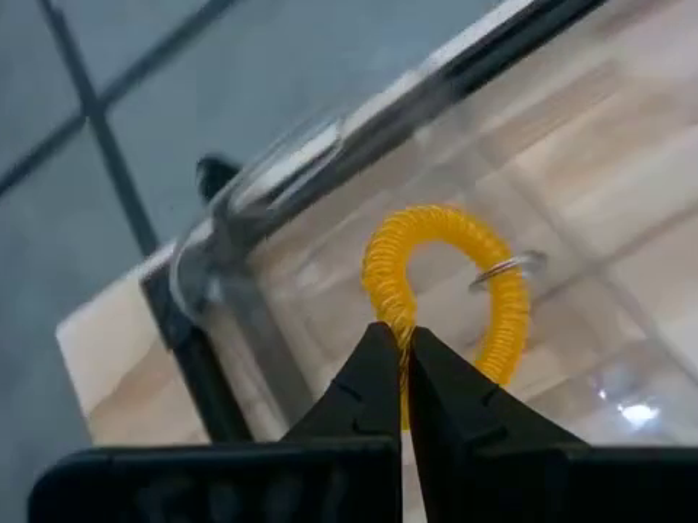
**Is point (143, 135) farther from the camera than point (285, 214)?**
yes

**distance from camera to the yellow spring keychain at (448, 276)?**
around 0.304 meters

**From the camera, how far is point (178, 161)?**
around 1.516 meters

**From this vantage point, how far off is point (159, 186)?**
around 1.531 meters

**point (96, 257) further than 0.9 meters from cam**
yes

**please estimate depth for point (290, 397)**
around 0.317 meters

**What is the distance between the camera and point (294, 234)?**
around 0.348 meters

